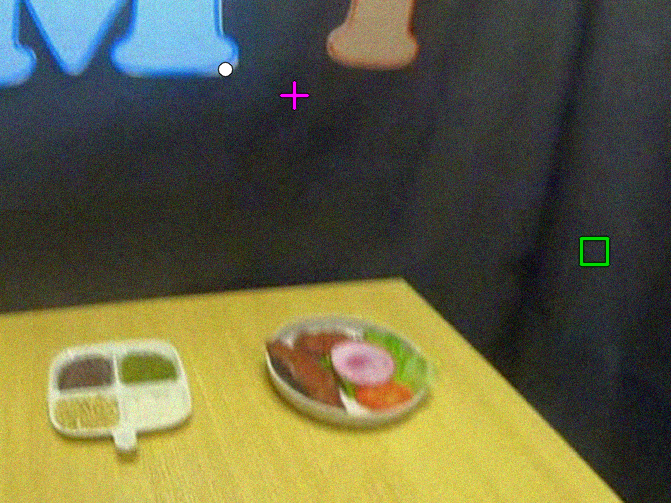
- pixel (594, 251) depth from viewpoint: 81.4 centimetres
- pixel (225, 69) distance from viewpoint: 60.9 centimetres
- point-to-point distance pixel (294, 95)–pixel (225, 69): 9.3 centimetres
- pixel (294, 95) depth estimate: 65.7 centimetres
